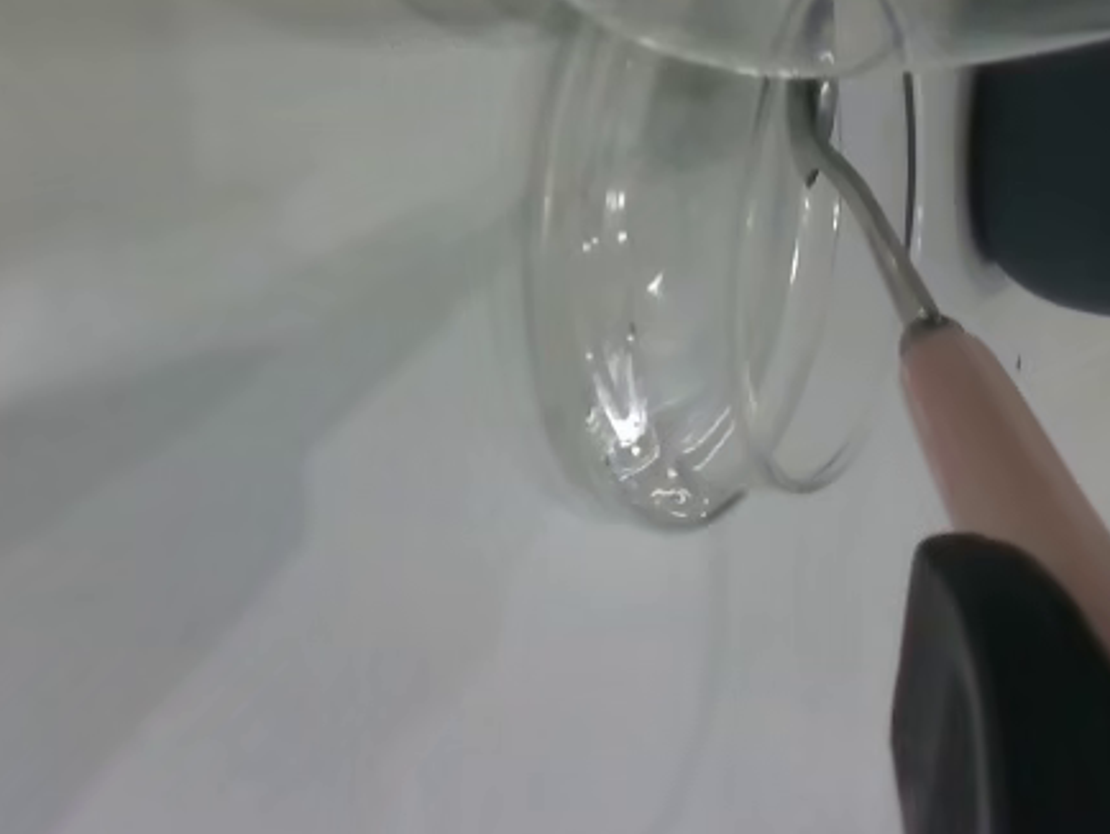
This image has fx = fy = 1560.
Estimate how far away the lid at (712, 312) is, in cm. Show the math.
True span ≈ 7.5 cm
Edges: (712, 70), (712, 518)
Span in pixels = 518 - 70 = 448 px
Distance from the camera = focal length × true span / span in pixels = 1560 × 7.5 / 448 = 26.1 cm
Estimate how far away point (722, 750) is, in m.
0.279
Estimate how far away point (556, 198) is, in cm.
20.7
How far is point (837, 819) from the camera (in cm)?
34.1
